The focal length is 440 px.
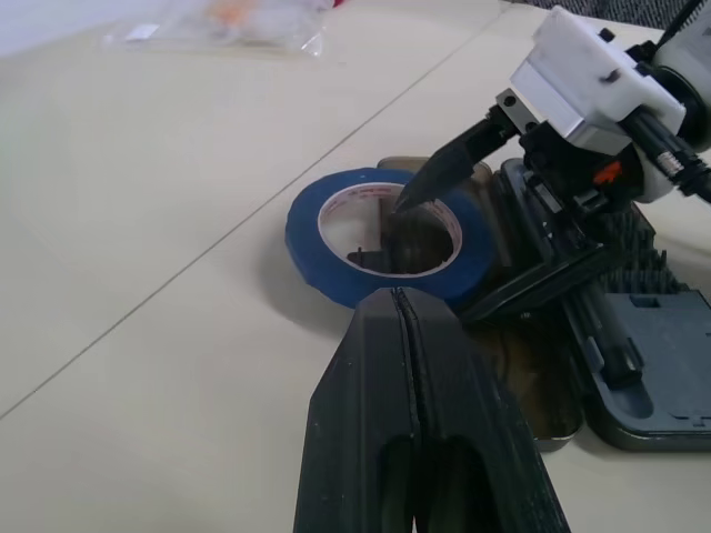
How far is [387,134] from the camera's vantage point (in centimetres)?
35.5

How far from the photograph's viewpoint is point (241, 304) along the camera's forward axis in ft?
0.757

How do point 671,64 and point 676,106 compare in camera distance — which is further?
point 671,64

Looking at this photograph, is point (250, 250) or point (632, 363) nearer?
point (632, 363)

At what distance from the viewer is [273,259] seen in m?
0.254

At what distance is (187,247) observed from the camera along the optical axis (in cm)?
26.0

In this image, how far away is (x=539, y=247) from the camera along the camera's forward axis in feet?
0.768

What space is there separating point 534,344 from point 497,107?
11.5cm

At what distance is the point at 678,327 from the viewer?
0.204 m

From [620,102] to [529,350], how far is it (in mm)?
113

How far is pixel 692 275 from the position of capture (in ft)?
0.819

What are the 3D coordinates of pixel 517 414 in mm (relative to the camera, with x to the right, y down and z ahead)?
(23, 21, 63)

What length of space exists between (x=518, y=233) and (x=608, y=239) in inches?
2.56

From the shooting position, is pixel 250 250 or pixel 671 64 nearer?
pixel 671 64

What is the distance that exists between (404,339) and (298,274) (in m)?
0.181

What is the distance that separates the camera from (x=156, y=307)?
0.751ft

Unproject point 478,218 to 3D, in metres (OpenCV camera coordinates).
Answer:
(0.068, -0.028, 0.243)

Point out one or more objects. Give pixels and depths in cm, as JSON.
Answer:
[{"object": "blue tape roll", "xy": [382, 237], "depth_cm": 25.9}]
